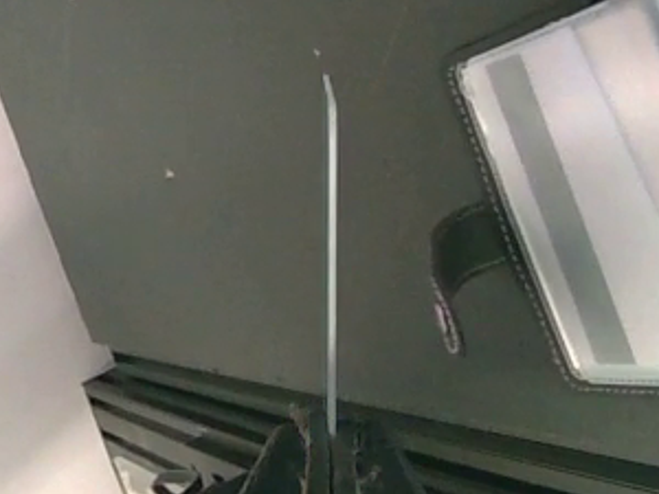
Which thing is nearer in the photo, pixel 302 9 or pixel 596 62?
pixel 596 62

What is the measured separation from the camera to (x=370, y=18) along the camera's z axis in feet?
0.865

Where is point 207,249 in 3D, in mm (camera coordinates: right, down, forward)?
(-60, 1, 424)

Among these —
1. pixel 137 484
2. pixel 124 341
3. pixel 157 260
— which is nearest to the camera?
pixel 157 260

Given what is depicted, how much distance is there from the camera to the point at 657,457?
24.2 centimetres

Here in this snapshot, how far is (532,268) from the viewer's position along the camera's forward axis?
0.240m

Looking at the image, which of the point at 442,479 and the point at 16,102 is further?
the point at 16,102

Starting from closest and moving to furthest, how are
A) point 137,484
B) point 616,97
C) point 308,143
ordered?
point 616,97 < point 308,143 < point 137,484

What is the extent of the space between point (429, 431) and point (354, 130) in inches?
4.62

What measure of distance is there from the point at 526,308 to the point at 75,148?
353 mm

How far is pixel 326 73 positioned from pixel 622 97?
0.121 meters

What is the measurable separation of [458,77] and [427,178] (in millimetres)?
43

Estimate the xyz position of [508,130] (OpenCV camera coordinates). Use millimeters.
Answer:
(47, -31, 227)

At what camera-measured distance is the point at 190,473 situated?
0.537 meters

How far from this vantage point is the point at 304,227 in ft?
1.128

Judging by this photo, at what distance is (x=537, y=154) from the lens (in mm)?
222

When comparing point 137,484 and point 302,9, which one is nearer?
point 302,9

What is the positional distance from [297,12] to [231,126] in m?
0.080

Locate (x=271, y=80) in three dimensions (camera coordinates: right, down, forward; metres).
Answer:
(-0.022, -0.063, 0.321)

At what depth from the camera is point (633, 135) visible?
0.646 ft

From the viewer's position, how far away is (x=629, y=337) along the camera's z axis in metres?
0.223

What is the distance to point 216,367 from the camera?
474 millimetres
